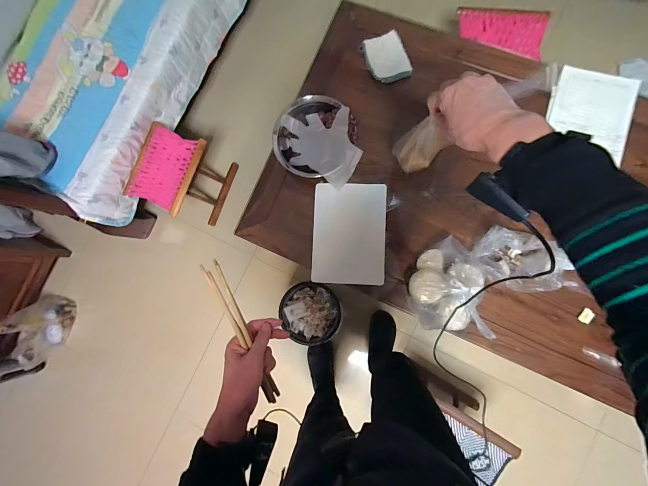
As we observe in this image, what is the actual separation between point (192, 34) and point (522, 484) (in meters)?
2.206

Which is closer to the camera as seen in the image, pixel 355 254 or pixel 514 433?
pixel 355 254

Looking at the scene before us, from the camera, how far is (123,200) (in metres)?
1.206

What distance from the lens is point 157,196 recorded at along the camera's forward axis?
47.45 inches

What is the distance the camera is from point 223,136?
5.229 ft

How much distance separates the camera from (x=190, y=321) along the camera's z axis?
223.9 cm

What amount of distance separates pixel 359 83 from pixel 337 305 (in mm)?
767

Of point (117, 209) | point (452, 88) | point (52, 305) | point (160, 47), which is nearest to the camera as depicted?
point (452, 88)

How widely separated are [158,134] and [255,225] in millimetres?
703

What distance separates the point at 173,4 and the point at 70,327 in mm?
1609

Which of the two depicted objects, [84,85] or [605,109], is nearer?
[605,109]

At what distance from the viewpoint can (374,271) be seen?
82.2cm

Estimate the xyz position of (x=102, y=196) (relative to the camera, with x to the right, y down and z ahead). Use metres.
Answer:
(-0.848, -0.179, 1.125)

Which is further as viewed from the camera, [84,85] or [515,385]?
[515,385]

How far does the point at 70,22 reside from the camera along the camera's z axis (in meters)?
1.090

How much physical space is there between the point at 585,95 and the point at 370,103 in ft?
1.914

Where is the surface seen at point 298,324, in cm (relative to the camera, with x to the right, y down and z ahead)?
(-9.8, 31.8, 114.2)

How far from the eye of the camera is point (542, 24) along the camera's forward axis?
1.071 meters

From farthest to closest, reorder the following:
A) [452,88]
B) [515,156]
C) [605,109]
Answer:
[605,109]
[452,88]
[515,156]

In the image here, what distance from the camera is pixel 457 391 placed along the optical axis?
1.248 metres

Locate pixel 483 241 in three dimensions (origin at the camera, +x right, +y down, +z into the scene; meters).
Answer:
(0.417, -0.004, 0.769)

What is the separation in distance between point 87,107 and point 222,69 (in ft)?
2.199

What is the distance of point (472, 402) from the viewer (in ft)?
4.037
